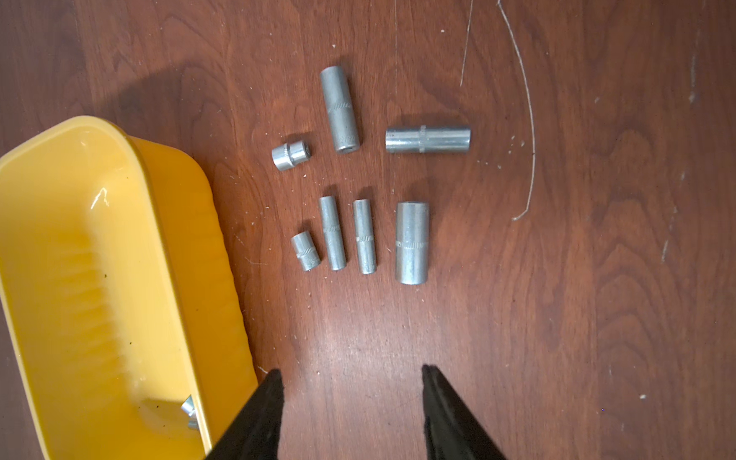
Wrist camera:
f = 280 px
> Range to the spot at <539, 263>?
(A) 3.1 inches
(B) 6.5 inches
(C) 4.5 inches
B
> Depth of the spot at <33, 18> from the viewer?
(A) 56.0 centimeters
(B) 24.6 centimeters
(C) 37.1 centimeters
B
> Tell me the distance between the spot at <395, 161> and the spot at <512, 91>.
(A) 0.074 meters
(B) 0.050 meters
A
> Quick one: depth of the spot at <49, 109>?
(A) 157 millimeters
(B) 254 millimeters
B
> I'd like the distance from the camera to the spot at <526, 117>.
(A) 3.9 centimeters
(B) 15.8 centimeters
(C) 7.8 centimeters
B
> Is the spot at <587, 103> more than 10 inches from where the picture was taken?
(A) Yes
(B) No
B
